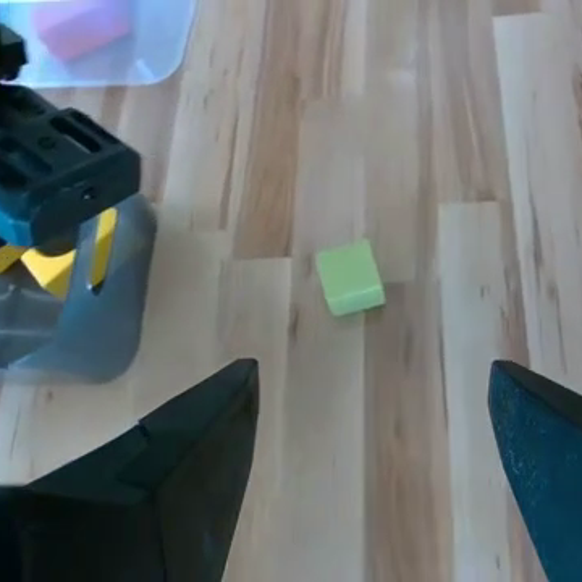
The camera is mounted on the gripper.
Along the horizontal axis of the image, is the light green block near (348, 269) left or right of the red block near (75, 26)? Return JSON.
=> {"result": "right"}
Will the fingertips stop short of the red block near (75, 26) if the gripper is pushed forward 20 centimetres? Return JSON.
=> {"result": true}
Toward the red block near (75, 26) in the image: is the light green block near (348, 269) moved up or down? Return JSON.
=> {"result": "up"}
